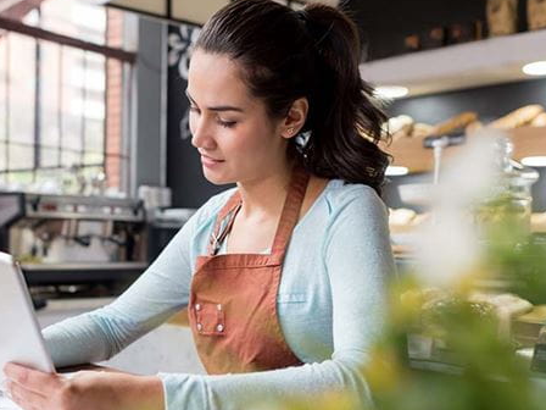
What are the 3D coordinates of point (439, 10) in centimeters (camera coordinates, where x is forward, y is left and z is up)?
(427, -91, 106)

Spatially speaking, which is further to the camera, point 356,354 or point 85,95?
point 85,95

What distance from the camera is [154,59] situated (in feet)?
21.1

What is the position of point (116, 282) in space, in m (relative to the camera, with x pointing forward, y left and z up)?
(4.74, 0.95, -0.47)

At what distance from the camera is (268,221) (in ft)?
4.76

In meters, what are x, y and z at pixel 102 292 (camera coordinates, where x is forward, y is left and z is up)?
(4.61, 1.01, -0.52)

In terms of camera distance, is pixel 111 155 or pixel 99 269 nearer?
pixel 99 269

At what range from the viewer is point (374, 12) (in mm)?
4585

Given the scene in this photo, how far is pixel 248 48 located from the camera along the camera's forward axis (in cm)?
133

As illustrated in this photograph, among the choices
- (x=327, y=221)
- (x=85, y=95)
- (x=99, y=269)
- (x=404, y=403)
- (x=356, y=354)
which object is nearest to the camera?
(x=404, y=403)

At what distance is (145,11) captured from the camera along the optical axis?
3.37 metres

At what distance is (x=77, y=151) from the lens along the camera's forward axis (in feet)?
19.9

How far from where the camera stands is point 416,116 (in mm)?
4360

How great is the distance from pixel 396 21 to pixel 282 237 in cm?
336

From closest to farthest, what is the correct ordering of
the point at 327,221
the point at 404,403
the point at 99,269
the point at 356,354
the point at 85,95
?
the point at 404,403 → the point at 356,354 → the point at 327,221 → the point at 99,269 → the point at 85,95

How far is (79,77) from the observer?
609cm

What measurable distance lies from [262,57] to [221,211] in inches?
14.1

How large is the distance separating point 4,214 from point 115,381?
3.59 m

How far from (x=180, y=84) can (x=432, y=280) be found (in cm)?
620

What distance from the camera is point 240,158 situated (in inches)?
54.6

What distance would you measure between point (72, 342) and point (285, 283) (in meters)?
0.40

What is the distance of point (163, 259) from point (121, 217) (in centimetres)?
337

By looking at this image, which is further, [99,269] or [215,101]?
[99,269]
